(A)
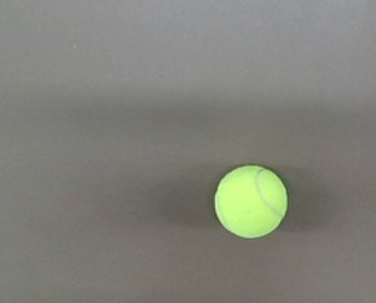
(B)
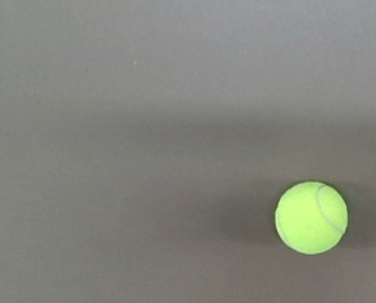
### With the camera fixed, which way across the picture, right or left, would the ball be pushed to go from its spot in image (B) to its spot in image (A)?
left

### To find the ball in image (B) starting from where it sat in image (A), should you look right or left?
right

